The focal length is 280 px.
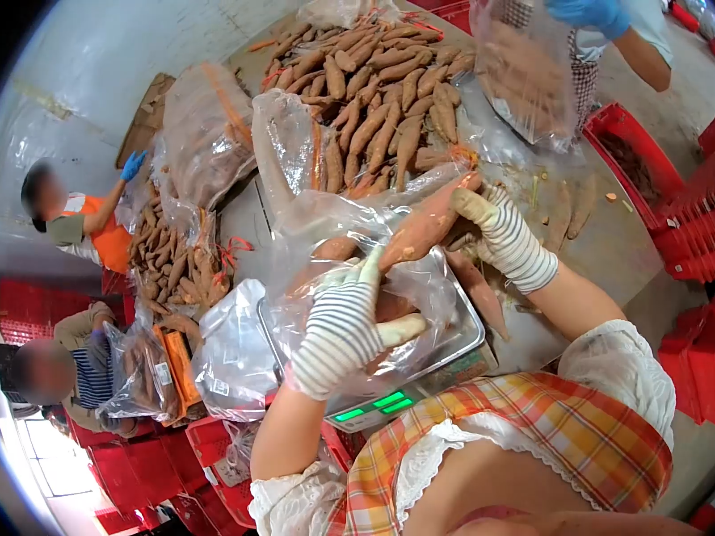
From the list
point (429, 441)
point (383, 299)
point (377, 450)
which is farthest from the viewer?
point (383, 299)

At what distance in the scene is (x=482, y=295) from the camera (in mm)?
435

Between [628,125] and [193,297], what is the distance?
6.853ft

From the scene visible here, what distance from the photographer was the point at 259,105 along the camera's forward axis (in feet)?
1.904

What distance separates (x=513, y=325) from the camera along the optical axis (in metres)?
0.442

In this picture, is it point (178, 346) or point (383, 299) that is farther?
point (178, 346)

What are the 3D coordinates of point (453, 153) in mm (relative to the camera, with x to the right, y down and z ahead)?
(183, -225, 478)

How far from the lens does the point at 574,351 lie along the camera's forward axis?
0.252 meters

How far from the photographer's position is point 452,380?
0.423 m

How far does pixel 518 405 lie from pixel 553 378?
0.178ft

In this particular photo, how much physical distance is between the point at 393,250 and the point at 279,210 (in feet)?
1.022

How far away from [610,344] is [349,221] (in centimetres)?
36.8

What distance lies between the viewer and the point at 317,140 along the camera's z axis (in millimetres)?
567

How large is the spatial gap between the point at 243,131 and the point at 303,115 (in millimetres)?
163

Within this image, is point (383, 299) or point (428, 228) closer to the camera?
point (428, 228)

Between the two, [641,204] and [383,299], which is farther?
[641,204]

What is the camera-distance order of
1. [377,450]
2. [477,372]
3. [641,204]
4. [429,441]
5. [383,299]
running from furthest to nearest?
[641,204], [477,372], [383,299], [377,450], [429,441]

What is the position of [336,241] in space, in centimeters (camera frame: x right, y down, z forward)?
(-3.1, -3.8, 39.9)

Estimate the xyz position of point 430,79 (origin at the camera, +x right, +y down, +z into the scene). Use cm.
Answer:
(16.3, -45.5, 52.8)

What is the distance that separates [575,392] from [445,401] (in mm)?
148

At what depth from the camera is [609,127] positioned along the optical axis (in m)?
0.806

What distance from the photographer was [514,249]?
0.239 m

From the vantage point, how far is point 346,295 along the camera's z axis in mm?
272
